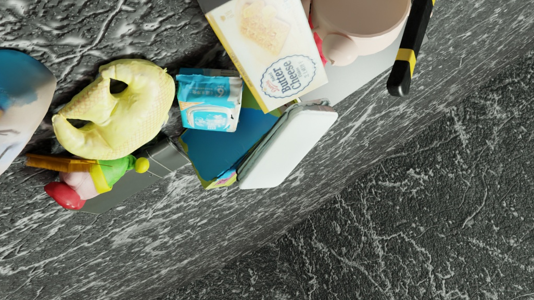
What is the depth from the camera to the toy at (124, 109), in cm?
63.4
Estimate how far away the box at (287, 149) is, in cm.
77.1
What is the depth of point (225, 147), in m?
0.792
